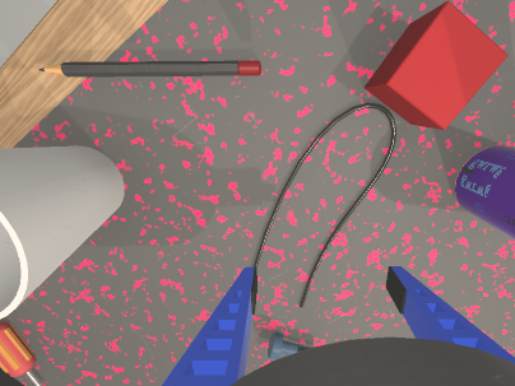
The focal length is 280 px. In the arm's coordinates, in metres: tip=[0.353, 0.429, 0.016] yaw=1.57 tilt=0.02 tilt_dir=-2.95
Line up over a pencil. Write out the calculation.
Pencil: pixel (157, 69)
Where the gripper would land: (304, 202)
Offset right in the picture ≈ -0.097 m
Offset up in the picture ≈ 0.095 m
Picture right, in the arm's axes = (cos(yaw), sin(yaw)) = (cos(1.57), sin(1.57)) = (0.001, 1.000)
Picture up, in the arm's axes = (-sin(yaw), cos(yaw)) = (-1.000, 0.001)
Move = offset right × picture right + offset up × picture up = -0.097 × (0.001, 1.000) + 0.095 × (-1.000, 0.001) = (-0.095, -0.097) m
New position = tip + move = (0.353, 0.429) + (-0.095, -0.097) = (0.258, 0.332) m
Length of the move = √((-0.095)² + (-0.097)²) = 0.136 m
Lined up before moving (within 0.02 m)? 0.136 ≥ 0.02, so no
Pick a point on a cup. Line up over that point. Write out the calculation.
Cup: pixel (35, 215)
Where the gripper would land: (304, 202)
Offset right in the picture ≈ -0.129 m
Offset up in the picture ≈ 0.027 m, after correcting for the viewing angle (in raw pixels, the point is below the landing spot)
Picture right, in the arm's axes = (cos(yaw), sin(yaw)) = (cos(1.57), sin(1.57)) = (0.001, 1.000)
Picture up, in the arm's axes = (-sin(yaw), cos(yaw)) = (-1.000, 0.001)
Move = offset right × picture right + offset up × picture up = -0.129 × (0.001, 1.000) + 0.027 × (-1.000, 0.001) = (-0.027, -0.129) m
New position = tip + move = (0.353, 0.429) + (-0.027, -0.129) = (0.326, 0.300) m
Length of the move = √((-0.027)² + (-0.129)²) = 0.132 m
Lined up before moving (within 0.02 m)? 0.132 ≥ 0.02, so no
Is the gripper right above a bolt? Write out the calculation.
Bolt: pixel (282, 347)
Where the gripper would land: (304, 202)
Offset right in the picture ≈ -0.018 m
Offset up in the picture ≈ -0.130 m
Picture right, in the arm's axes = (cos(yaw), sin(yaw)) = (cos(1.57), sin(1.57)) = (0.001, 1.000)
Picture up, in the arm's axes = (-sin(yaw), cos(yaw)) = (-1.000, 0.001)
Move = offset right × picture right + offset up × picture up = -0.018 × (0.001, 1.000) + (-0.130) × (-1.000, 0.001) = (0.130, -0.018) m
New position = tip + move = (0.353, 0.429) + (0.130, -0.018) = (0.483, 0.411) m
Length of the move = √(0.130² + (-0.018)²) = 0.131 m
Lined up (within 0.02 m)? 0.131 ≥ 0.02, so no
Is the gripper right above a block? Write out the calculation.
Block: pixel (436, 68)
Where the gripper would land: (304, 202)
Offset right in the picture ≈ 0.063 m
Offset up in the picture ≈ 0.089 m
Picture right, in the arm's axes = (cos(yaw), sin(yaw)) = (cos(1.57), sin(1.57)) = (0.001, 1.000)
Picture up, in the arm's axes = (-sin(yaw), cos(yaw)) = (-1.000, 0.001)
Move = offset right × picture right + offset up × picture up = 0.063 × (0.001, 1.000) + 0.089 × (-1.000, 0.001) = (-0.089, 0.063) m
New position = tip + move = (0.353, 0.429) + (-0.089, 0.063) = (0.264, 0.492) m
Length of the move = √((-0.089)² + 0.063²) = 0.109 m
Lined up (within 0.02 m)? 0.109 ≥ 0.02, so no
